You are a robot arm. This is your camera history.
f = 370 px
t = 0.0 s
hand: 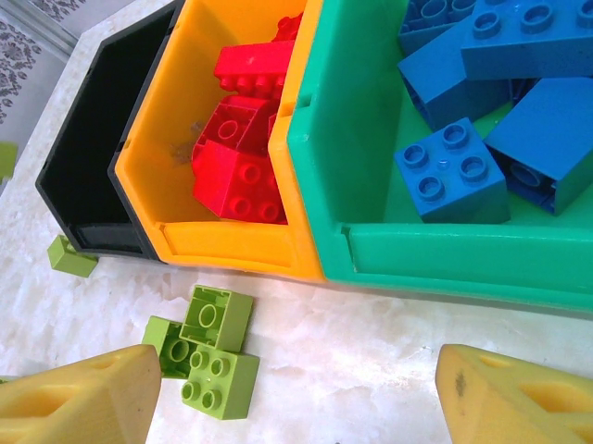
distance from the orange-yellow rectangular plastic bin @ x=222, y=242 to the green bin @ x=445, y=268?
110 millimetres
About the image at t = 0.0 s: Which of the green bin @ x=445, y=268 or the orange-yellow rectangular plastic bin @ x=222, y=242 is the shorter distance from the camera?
The green bin
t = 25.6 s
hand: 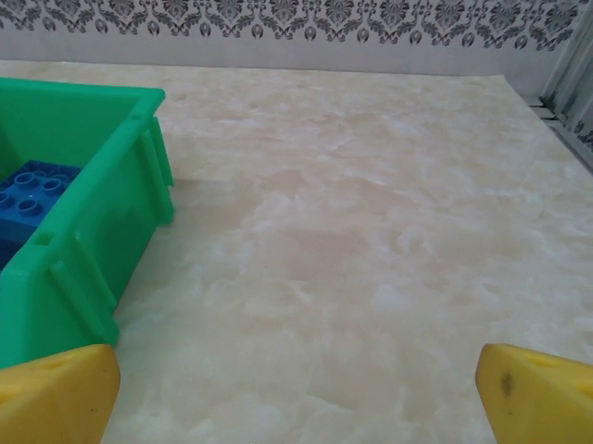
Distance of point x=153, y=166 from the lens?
206 millimetres
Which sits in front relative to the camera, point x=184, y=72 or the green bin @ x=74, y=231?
The green bin @ x=74, y=231
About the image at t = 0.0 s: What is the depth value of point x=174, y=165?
227 millimetres
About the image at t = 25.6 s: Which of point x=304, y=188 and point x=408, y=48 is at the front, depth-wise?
Point x=304, y=188
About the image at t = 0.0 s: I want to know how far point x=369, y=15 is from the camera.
171 millimetres
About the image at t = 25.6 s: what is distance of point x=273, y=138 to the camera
327 millimetres
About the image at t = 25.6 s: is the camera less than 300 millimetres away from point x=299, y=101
No
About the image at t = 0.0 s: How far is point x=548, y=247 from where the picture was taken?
108 millimetres
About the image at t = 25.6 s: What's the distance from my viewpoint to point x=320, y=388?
170 millimetres
